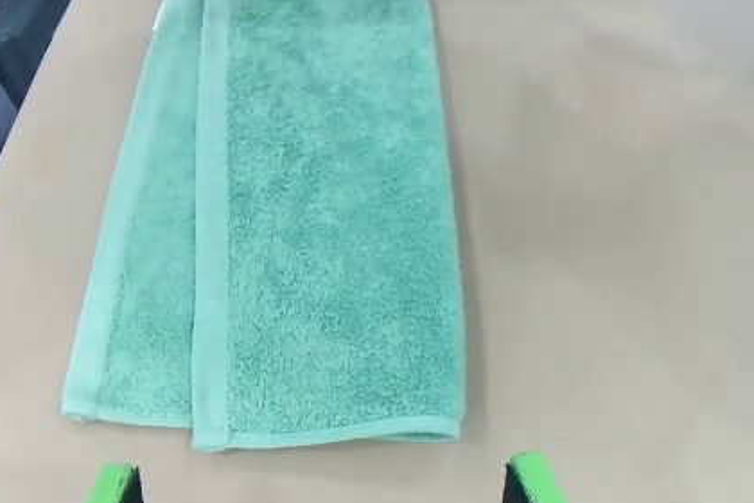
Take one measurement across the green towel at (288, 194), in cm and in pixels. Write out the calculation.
Physical span ≈ 19.5 cm
Opposite edges: (107, 203), (450, 187)
Apparent span = √((450 - 107)² + (203 - 187)²) = 343 px
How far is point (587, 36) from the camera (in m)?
0.408
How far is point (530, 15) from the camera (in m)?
0.415
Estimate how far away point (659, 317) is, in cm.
32.4
